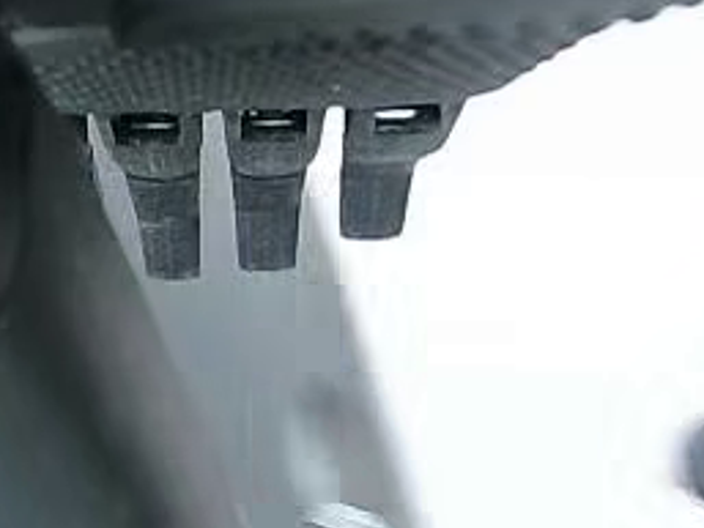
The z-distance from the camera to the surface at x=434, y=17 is 0.07 m.
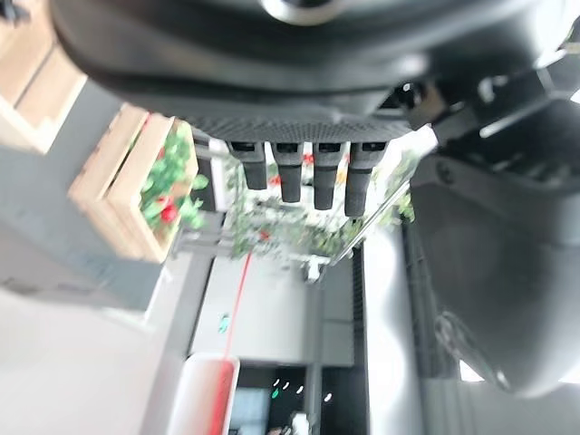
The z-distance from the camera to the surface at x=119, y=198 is 0.60 m.
